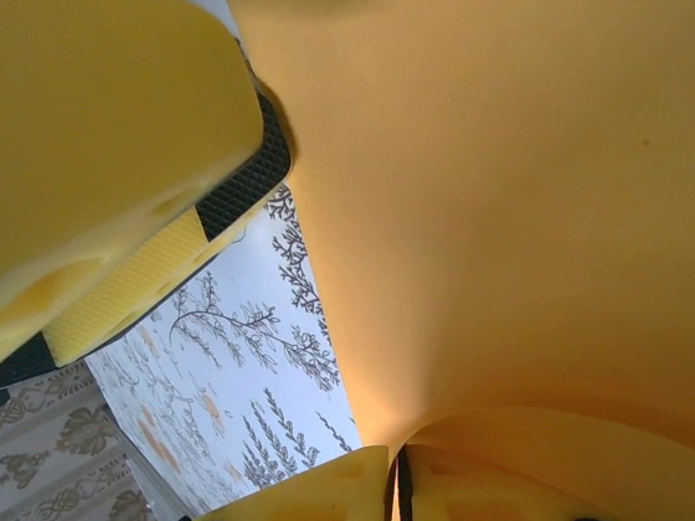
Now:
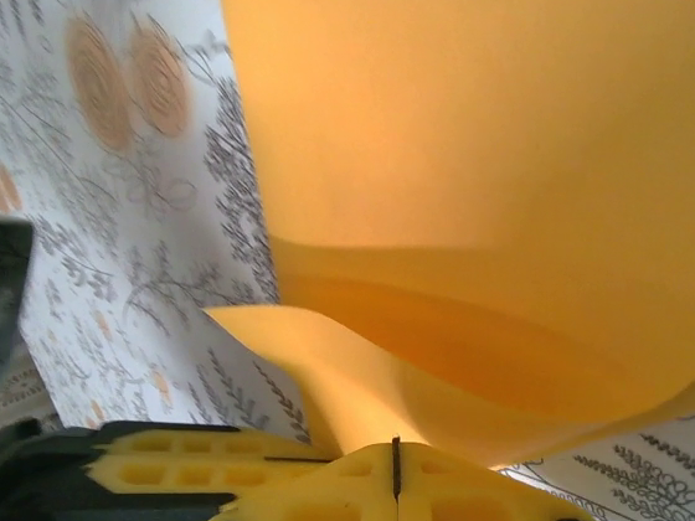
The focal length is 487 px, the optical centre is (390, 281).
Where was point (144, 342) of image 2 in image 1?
[192, 367]
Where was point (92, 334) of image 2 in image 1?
[138, 347]
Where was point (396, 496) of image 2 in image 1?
on the gripper
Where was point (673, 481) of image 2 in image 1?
out of view
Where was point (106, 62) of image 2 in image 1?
hidden
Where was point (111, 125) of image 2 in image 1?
hidden
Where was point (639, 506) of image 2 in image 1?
out of view
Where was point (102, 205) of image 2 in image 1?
hidden
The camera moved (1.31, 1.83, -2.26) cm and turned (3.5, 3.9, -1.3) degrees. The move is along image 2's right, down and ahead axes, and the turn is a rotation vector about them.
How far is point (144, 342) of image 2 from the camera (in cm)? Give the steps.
Same point in image 1: (192, 367)
Lens distortion: small
Corrected for the turn = (192, 367) rotated by (-3.5, -3.9, 1.3) degrees = (147, 396)
Disparity in y = 396 - 342 = 54 px
Pixels from centre = 396 - 281 = 115 px
Depth = (focal length * move down - pixels from centre * move ahead) / disparity = (487 * 1.83 - 115 * (-2.26)) / 54 = (891.21 - (-259.9)) / 54 = 1151.11 / 54 = 21.3 cm
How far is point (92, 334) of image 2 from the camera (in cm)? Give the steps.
Same point in image 1: (138, 347)
Lens distortion: small
Corrected for the turn = (138, 347) rotated by (-3.5, -3.9, 1.3) degrees = (90, 374)
Disparity in y = 374 - 334 = 40 px
Pixels from centre = 374 - 281 = 93 px
Depth = (focal length * move down - pixels from centre * move ahead) / disparity = (487 * 1.83 - 93 * (-2.26)) / 40 = (891.21 - (-210.18)) / 40 = 1101.39 / 40 = 27.5 cm
